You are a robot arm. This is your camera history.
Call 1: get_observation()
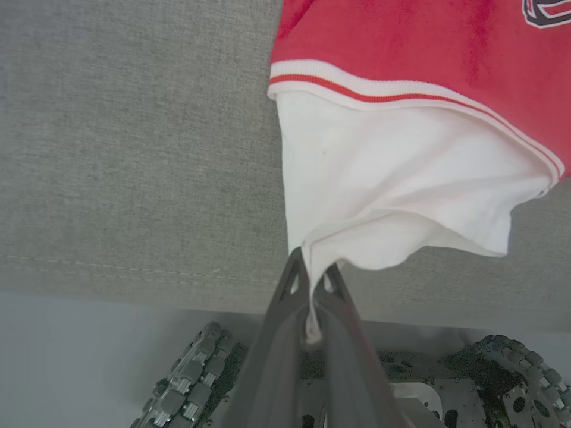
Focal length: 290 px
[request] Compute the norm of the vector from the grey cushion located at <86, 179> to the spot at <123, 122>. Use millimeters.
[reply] 35 millimeters
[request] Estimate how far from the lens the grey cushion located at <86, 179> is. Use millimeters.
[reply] 155 millimeters
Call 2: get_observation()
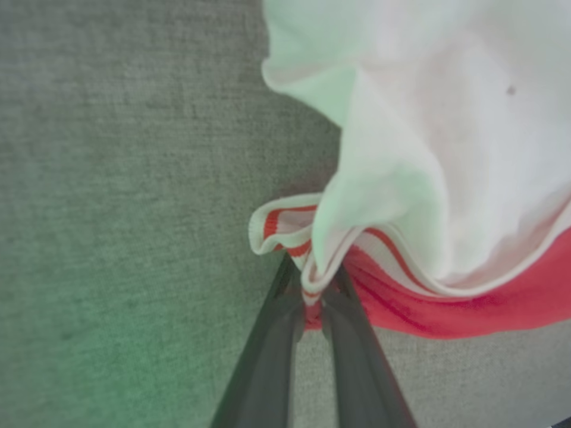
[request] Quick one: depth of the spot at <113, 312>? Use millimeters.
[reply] 78 millimeters
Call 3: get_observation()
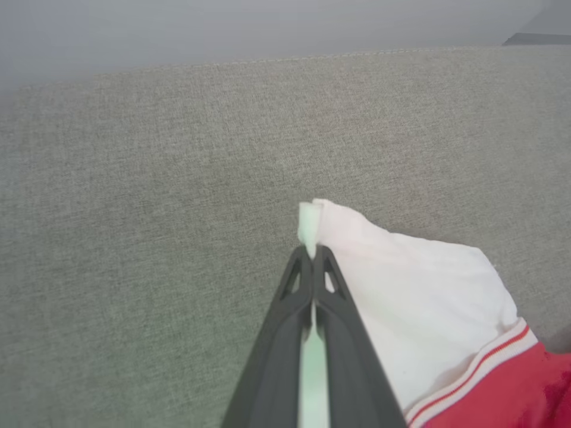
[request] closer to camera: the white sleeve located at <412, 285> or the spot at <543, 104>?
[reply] the white sleeve located at <412, 285>
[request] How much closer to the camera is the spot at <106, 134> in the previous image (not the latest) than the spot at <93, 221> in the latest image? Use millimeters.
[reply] 90 millimeters
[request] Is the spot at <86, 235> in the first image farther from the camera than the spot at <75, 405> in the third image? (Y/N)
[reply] Y
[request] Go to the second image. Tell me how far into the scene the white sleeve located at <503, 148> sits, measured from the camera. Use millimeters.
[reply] 70 millimeters
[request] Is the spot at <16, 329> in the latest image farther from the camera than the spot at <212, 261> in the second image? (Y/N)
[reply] Y
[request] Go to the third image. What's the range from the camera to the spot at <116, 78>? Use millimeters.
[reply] 177 millimeters
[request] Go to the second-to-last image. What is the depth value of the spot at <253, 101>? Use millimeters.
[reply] 67 millimeters
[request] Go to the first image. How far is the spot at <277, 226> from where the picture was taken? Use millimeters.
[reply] 167 millimeters
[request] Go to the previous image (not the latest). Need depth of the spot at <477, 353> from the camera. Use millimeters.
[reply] 112 millimeters
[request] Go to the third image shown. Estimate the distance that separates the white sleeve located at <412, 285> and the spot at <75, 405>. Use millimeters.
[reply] 174 millimeters
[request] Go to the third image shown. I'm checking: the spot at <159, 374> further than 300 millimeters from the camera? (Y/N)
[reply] N
